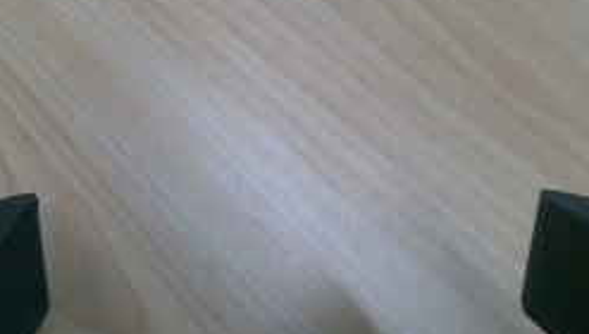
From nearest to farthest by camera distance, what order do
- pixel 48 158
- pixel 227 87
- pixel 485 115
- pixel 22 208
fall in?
pixel 22 208
pixel 48 158
pixel 227 87
pixel 485 115

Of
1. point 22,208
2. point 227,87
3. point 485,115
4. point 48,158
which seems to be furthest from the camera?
point 485,115

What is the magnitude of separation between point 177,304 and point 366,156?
60 mm

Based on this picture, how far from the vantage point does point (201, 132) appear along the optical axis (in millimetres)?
120

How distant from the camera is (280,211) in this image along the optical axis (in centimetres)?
12.0

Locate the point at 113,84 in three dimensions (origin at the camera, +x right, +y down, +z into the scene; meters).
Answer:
(-0.042, -0.019, 0.116)

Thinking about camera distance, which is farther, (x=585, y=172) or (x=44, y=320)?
(x=585, y=172)

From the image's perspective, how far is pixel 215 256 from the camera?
0.111 m

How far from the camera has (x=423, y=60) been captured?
0.154m

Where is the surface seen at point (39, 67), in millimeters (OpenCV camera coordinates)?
(-57, -22, 111)

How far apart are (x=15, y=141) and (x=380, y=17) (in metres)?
0.105

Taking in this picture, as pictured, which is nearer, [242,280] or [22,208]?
[22,208]

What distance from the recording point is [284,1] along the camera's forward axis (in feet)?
0.472

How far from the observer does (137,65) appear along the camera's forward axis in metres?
0.120

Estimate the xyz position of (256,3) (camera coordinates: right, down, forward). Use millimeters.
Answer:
(-11, -44, 140)

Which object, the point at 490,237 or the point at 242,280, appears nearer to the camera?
the point at 242,280

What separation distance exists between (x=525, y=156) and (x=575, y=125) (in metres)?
0.025

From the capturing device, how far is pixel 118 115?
4.47 inches

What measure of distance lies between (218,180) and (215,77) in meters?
0.027

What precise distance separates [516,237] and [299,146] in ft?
0.207

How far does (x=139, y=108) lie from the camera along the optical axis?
4.58 inches

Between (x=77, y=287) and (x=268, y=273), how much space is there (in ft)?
0.132

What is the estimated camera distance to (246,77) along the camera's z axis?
0.130m
